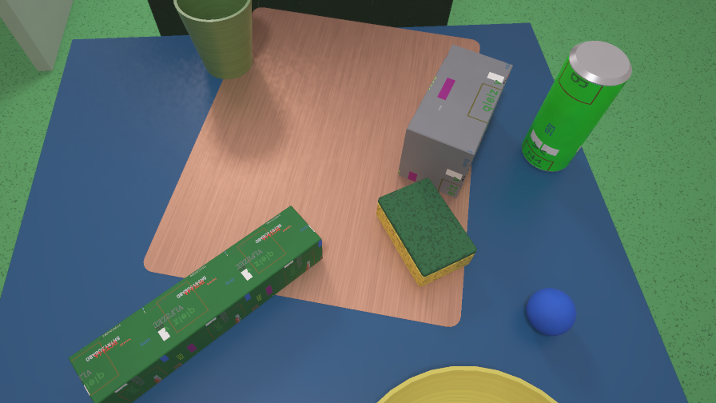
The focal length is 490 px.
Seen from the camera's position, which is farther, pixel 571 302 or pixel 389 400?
pixel 571 302

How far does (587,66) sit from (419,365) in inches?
11.29

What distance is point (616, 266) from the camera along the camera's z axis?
467mm

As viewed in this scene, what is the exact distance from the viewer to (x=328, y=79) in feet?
1.889

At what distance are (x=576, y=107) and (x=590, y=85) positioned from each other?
0.028 m

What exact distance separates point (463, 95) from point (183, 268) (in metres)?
0.305

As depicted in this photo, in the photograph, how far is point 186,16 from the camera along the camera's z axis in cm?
48.9

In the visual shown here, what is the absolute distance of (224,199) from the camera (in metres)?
0.487

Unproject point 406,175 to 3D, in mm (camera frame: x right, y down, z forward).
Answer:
(49, -26, 504)

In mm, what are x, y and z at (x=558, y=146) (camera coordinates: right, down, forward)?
(196, -53, 481)

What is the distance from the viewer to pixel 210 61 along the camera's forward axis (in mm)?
543

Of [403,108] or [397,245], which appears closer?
[397,245]

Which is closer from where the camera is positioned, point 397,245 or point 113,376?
point 113,376

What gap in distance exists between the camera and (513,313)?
44.0 centimetres

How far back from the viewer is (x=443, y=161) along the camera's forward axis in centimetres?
46.1

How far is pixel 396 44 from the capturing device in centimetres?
61.1

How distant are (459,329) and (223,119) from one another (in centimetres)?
32.8
